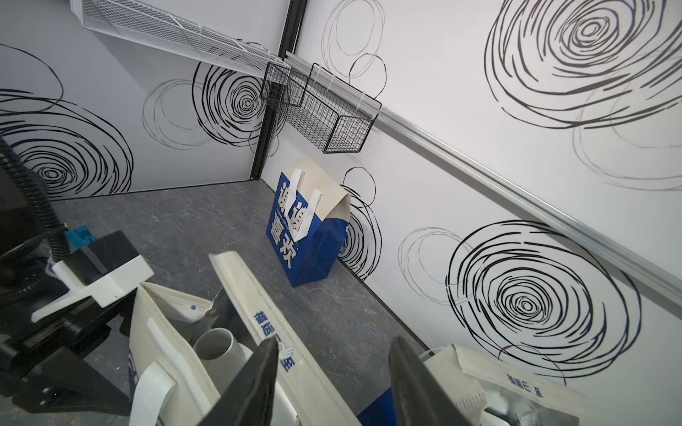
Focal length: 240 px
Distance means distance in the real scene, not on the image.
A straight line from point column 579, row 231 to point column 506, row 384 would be 320 mm long.
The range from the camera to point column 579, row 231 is 418 mm.
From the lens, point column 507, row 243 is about 522 mm away.
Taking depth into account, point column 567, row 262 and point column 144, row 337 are 677 mm apart.
